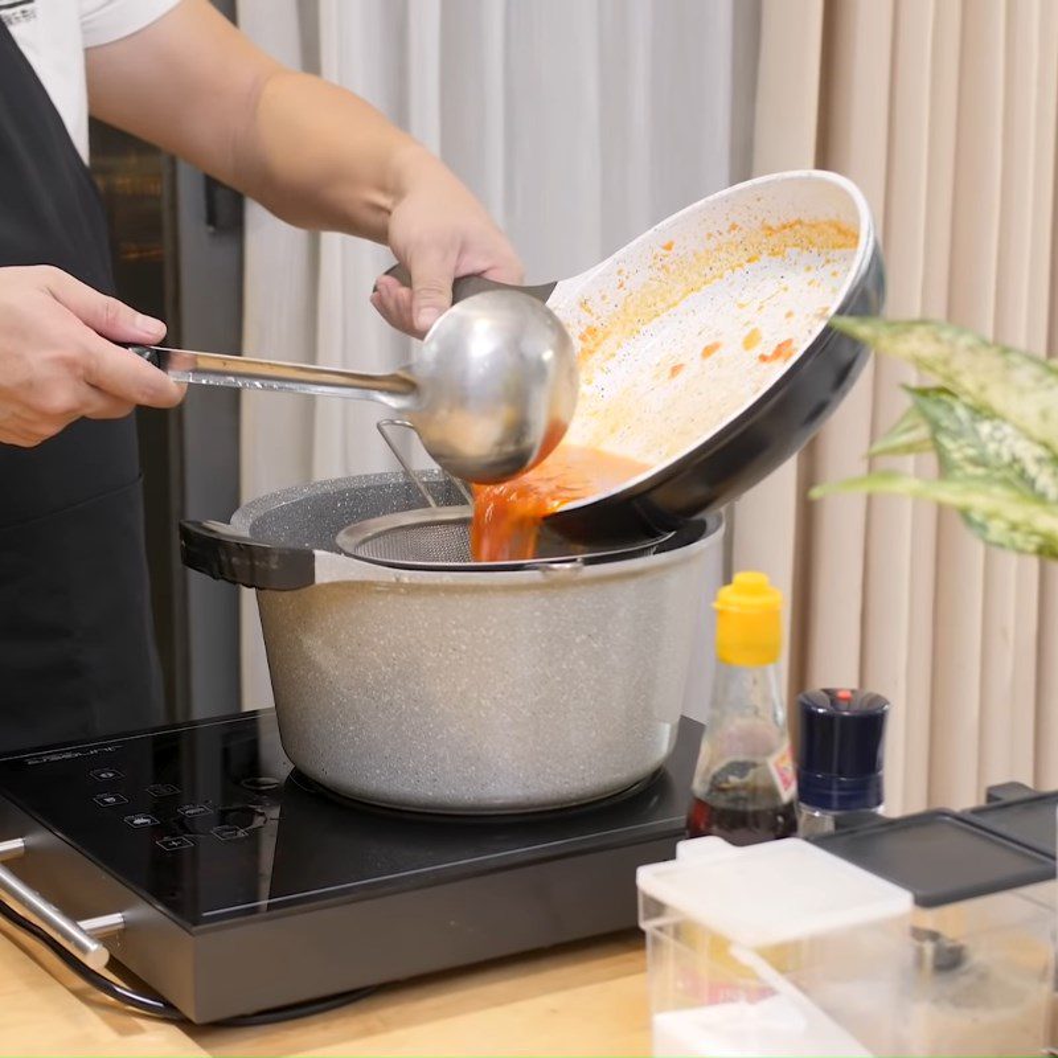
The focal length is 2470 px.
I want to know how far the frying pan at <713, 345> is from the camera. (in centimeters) Approximately 144.6 centimeters.
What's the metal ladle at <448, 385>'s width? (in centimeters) Approximately 8.1 centimeters.
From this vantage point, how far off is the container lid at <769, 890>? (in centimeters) Approximately 106.0 centimeters.
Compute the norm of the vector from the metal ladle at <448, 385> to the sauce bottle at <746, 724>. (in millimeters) Approximately 264 millimeters.
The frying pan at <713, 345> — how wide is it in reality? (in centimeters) Approximately 26.1 centimeters.
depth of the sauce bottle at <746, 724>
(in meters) Approximately 1.141 meters.
